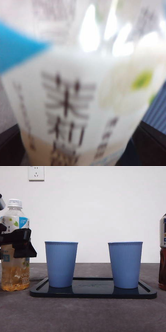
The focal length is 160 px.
The distance between the lens and the bottle at (82, 86) is 103 mm.
The distance between the lens and the spot at (131, 132) is 120 mm.
The distance between the lens and the spot at (53, 143) is 90 mm.
The distance between the lens and the spot at (135, 84) is 119 mm.
The distance between the lens and the spot at (4, 21) is 153 mm.
The distance between the lens and the spot at (118, 65) is 113 mm.
From where the picture was taken, the spot at (54, 81) is about 104 mm away.
